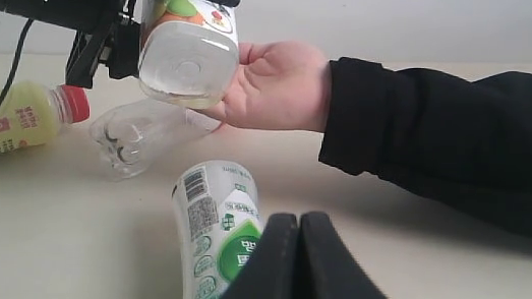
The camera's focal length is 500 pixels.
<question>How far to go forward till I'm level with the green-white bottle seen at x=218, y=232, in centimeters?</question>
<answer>16cm</answer>
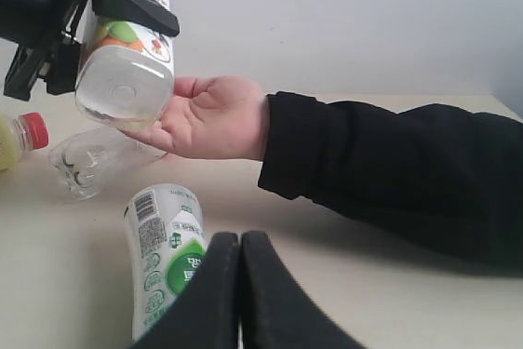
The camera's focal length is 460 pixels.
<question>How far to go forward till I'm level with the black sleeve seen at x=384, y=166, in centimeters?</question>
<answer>21cm</answer>
